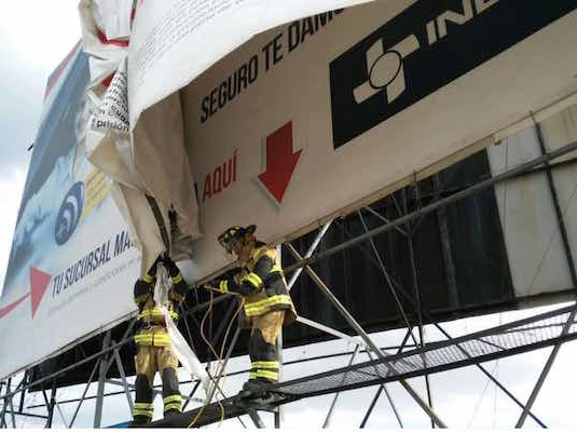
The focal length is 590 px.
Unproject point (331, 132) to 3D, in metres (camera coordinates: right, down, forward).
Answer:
(0.35, -0.68, 4.78)

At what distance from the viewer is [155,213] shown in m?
5.67

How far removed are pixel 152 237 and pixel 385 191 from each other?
2.22 metres

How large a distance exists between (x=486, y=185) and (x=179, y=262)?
10.5 ft

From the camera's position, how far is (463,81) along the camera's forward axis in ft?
13.2

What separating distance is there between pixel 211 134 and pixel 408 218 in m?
2.39

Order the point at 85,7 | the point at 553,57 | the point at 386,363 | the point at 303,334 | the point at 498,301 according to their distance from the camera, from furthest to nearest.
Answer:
1. the point at 303,334
2. the point at 498,301
3. the point at 85,7
4. the point at 386,363
5. the point at 553,57

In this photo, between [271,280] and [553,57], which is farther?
[271,280]

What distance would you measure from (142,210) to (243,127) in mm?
1234

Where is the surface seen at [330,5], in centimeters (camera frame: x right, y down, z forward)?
(21, -104, 294)

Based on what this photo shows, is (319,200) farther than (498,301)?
No

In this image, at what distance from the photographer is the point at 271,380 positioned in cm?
447

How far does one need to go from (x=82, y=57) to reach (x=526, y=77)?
334 inches

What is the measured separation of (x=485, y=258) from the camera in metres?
8.46

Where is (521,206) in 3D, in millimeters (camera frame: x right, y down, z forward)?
(3275, -137, 8411)

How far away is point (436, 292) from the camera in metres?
8.75

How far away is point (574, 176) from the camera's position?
27.0 feet

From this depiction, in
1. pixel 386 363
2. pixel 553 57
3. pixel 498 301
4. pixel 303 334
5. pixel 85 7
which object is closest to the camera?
pixel 553 57

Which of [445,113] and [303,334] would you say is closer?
[445,113]

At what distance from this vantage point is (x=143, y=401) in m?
5.54

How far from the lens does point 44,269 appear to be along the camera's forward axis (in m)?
8.97

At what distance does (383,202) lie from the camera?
9.45 metres

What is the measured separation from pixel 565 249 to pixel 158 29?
6291 mm
